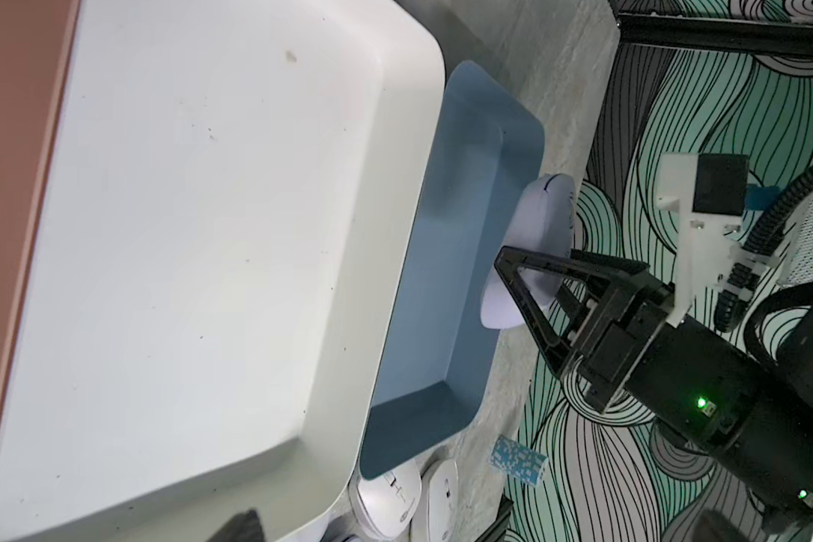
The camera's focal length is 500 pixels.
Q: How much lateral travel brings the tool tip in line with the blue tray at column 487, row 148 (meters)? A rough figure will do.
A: right: 0.01 m
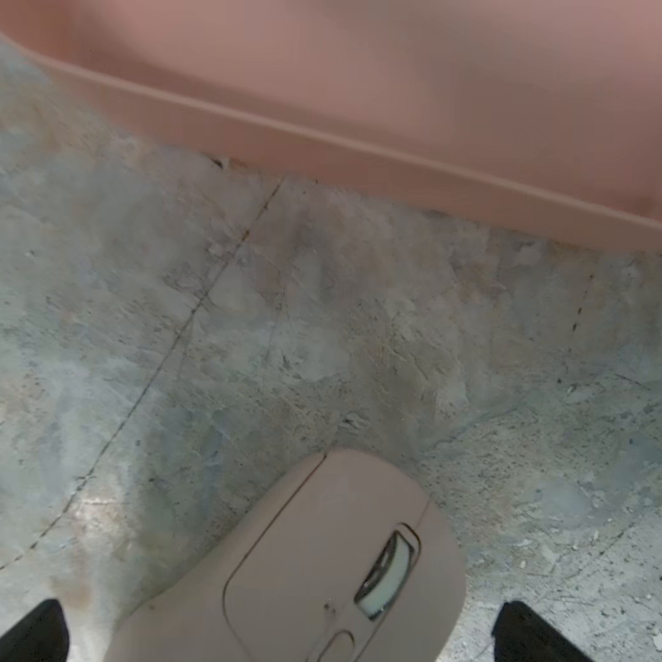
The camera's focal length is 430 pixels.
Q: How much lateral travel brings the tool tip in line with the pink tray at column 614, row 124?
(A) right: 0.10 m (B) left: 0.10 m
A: A
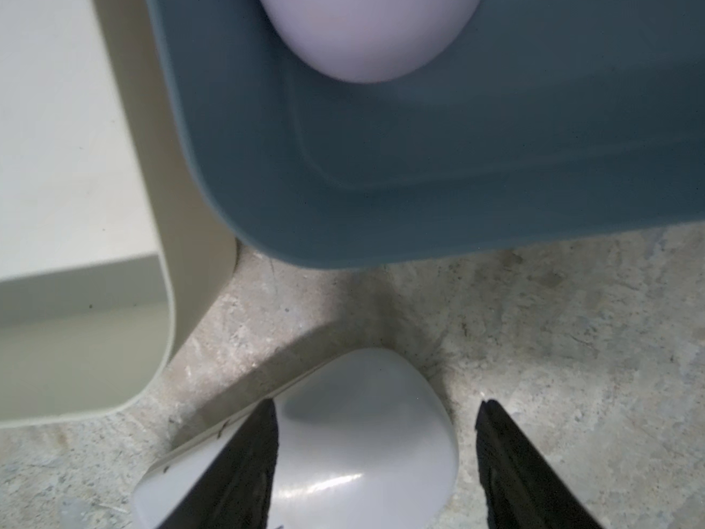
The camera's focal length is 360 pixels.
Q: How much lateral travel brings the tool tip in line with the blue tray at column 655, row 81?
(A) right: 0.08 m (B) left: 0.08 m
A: A
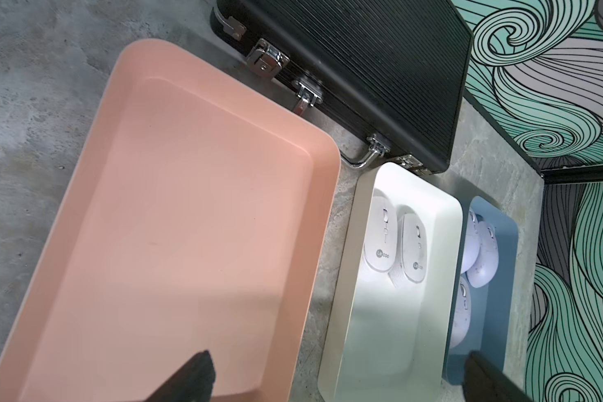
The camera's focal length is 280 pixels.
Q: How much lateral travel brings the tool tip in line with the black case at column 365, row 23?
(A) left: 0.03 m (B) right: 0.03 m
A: B
